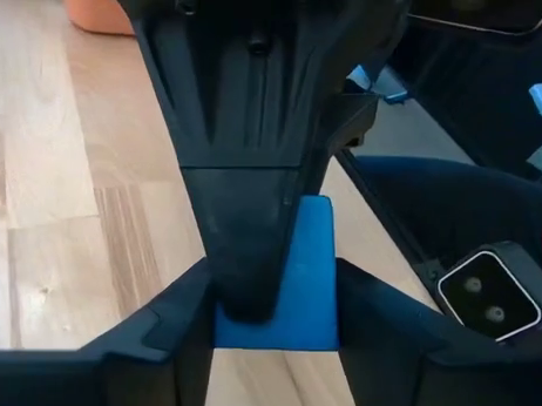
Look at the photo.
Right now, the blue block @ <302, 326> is 2.2 centimeters from the gripper tips.
